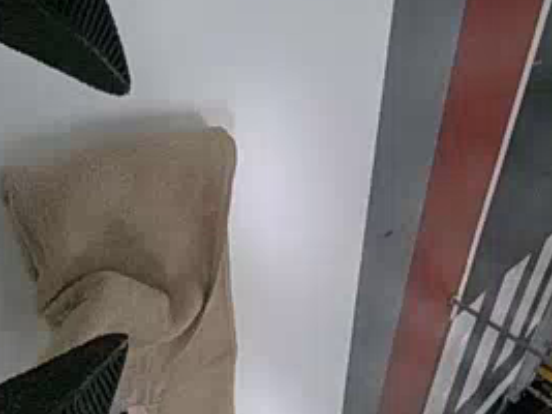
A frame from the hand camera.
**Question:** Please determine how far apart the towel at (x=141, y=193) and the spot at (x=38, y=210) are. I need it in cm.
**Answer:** Looks like 7 centimetres.

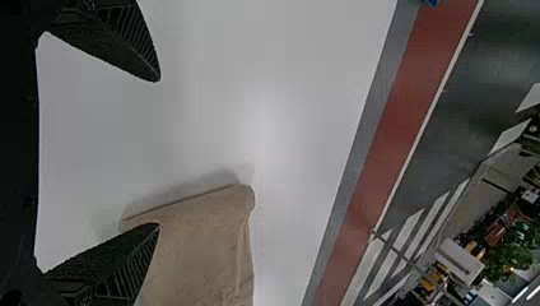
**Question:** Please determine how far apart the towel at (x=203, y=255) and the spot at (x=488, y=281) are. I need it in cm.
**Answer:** Looks like 1131 centimetres.

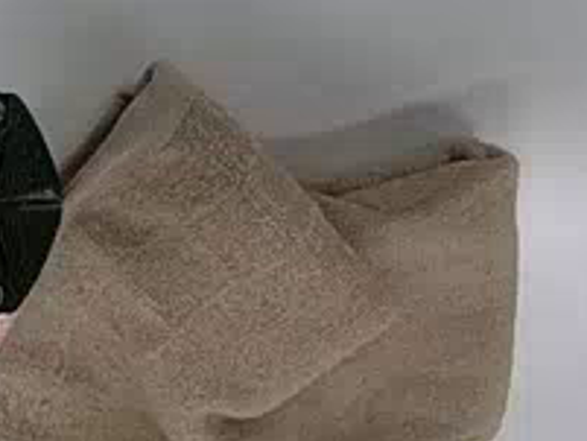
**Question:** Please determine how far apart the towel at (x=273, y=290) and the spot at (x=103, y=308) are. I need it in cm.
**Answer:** Looks like 7 centimetres.

